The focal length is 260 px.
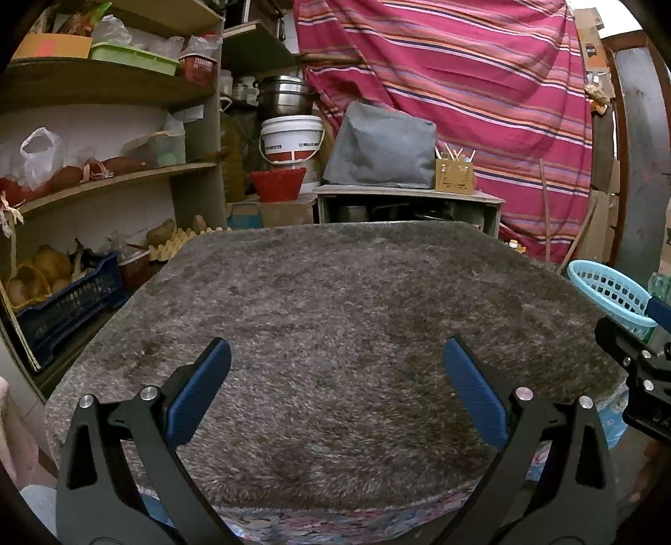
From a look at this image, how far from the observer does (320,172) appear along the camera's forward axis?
1178 millimetres

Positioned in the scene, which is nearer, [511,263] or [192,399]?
[192,399]

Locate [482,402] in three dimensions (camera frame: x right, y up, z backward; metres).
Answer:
(0.050, -0.046, -0.069)

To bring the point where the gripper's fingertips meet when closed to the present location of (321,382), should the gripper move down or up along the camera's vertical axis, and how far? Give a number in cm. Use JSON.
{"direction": "down", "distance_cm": 5.7}

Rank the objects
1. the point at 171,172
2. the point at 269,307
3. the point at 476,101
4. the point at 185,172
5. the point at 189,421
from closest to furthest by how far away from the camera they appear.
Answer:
the point at 189,421 < the point at 269,307 < the point at 171,172 < the point at 185,172 < the point at 476,101

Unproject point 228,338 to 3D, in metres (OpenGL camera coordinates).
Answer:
(-0.111, -0.073, -0.248)

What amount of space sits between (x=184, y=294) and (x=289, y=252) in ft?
0.685

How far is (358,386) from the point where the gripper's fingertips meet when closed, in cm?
8.5

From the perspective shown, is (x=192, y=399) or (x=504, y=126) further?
(x=504, y=126)

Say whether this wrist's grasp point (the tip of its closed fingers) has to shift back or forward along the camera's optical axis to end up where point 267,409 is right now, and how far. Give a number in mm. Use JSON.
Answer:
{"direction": "forward", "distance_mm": 38}

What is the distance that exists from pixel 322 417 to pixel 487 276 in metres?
0.320

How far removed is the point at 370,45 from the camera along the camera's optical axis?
0.965m

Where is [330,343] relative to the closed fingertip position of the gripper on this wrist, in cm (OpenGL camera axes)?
(-0.4, -3.8, -11.0)

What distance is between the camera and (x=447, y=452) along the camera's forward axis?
0.409 ft

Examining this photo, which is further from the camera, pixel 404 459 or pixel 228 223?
pixel 228 223

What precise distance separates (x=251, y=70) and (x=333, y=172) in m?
0.797

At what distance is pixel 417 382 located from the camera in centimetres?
18.6

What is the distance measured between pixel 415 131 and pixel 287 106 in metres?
0.580

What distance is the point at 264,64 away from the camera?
40.83 inches

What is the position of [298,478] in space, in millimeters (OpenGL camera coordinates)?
(-22, -127, -117)

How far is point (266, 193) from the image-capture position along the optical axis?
3.084 feet

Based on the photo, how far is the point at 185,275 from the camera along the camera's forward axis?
15.40 inches

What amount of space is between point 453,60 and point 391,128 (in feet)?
2.156

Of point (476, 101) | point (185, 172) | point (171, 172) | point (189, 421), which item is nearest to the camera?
point (189, 421)

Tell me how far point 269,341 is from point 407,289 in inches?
7.40

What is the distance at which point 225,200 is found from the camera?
918 millimetres

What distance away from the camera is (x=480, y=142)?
109.0cm
